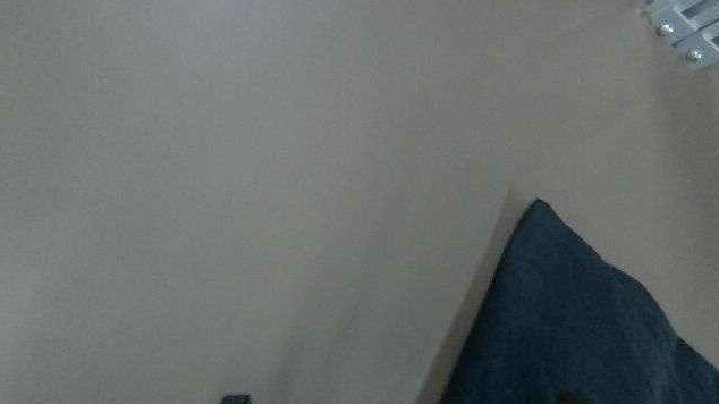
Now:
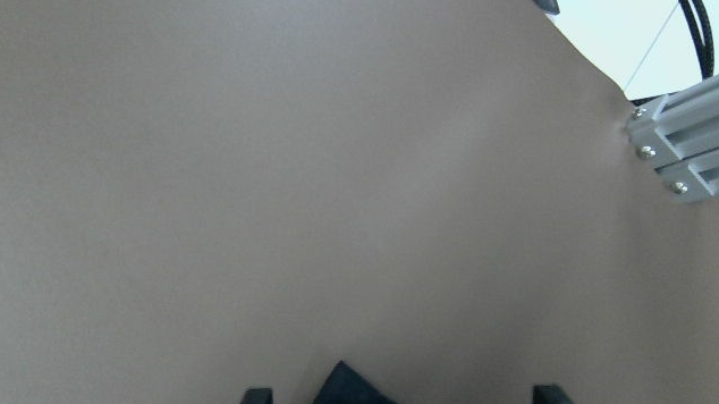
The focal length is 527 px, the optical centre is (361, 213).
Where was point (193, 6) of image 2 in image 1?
[253, 70]
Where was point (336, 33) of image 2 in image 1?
[382, 48]
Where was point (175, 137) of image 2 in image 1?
[299, 206]
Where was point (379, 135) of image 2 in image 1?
[459, 132]
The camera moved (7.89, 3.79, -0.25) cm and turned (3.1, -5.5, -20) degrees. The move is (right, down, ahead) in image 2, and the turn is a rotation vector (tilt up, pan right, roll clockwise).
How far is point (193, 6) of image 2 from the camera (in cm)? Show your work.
Match in image 1: (253, 70)
Lens distortion: small
With the camera's turn undone = (253, 70) rotated by (-3.1, 5.5, 20) degrees = (354, 82)
Parallax in x = 354 - 193 = 161 px
Pixels from centre = 354 - 361 = -7 px
Depth = (focal length · move right - pixels from centre · move ahead) / parallax = (527 · 7.89 - (-7) · (-0.25)) / 161 = (4158.03 - 1.75) / 161 = 4156.28 / 161 = 25.8 cm
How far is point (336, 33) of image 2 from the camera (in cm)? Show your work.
Match in image 1: (382, 48)
Lens distortion: small
With the camera's turn undone = (382, 48) rotated by (-3.1, 5.5, 20) degrees = (482, 102)
Parallax in x = 482 - 336 = 146 px
Pixels from centre = 482 - 361 = 121 px
Depth = (focal length · move right - pixels from centre · move ahead) / parallax = (527 · 7.89 - 121 · (-0.25)) / 146 = (4158.03 - (-30.25)) / 146 = 4188.28 / 146 = 28.7 cm
